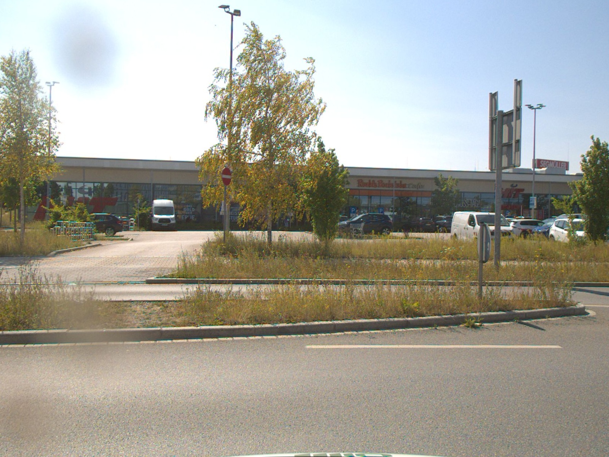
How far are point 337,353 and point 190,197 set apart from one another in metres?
61.3

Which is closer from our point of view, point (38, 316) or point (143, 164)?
point (38, 316)

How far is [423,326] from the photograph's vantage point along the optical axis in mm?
8212

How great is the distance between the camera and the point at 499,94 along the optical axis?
656 inches

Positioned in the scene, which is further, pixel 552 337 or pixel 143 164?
pixel 143 164

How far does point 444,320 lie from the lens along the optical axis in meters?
8.43

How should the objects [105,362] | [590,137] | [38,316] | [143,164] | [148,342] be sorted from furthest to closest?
[143,164], [590,137], [38,316], [148,342], [105,362]

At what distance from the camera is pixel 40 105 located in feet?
73.3

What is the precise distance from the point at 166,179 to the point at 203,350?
61.0 metres

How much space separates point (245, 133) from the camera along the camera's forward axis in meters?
22.7

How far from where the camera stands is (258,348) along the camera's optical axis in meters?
6.90

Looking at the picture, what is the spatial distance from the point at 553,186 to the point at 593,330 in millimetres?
73262

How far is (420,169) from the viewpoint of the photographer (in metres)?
67.1

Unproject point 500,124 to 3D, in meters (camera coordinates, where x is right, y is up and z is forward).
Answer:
(5.14, 2.60, 16.02)

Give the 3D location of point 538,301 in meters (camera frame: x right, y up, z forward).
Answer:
(3.65, -1.09, 9.57)

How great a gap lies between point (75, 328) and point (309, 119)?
52.3 feet

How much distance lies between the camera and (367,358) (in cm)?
640

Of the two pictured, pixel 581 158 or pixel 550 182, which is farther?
pixel 550 182

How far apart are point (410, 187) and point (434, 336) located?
65.6 m

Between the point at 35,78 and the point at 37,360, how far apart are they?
18229 mm

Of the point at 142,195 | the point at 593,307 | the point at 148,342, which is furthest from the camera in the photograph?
the point at 142,195

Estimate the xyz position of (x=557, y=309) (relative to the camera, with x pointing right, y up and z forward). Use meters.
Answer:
(3.86, -1.17, 9.34)

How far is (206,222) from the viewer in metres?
60.9
